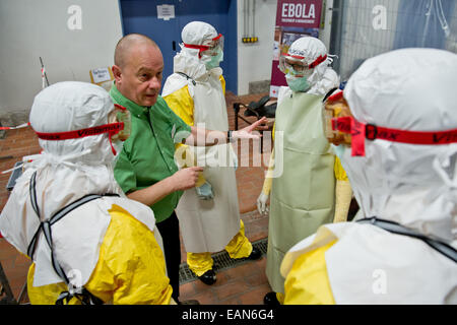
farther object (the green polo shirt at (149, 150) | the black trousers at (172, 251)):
black trousers
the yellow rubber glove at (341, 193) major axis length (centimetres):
36
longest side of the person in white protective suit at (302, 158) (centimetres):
156
